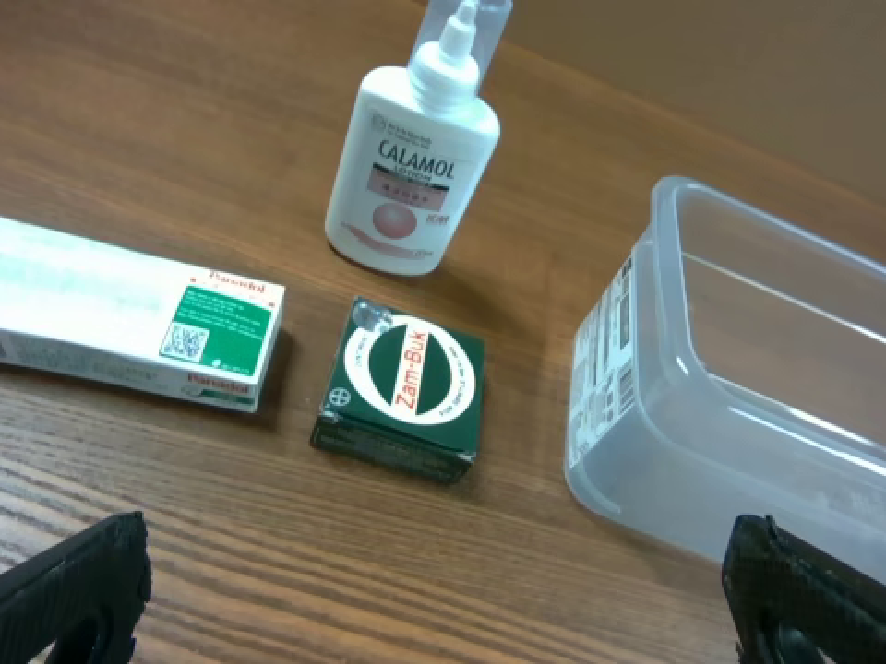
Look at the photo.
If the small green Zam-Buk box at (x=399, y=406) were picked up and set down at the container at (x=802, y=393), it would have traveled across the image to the right.
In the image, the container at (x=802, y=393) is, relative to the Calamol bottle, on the right.
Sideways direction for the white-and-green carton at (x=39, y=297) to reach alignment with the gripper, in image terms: right.
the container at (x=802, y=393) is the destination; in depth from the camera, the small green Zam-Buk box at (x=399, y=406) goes farther
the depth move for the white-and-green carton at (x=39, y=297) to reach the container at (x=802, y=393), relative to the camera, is farther
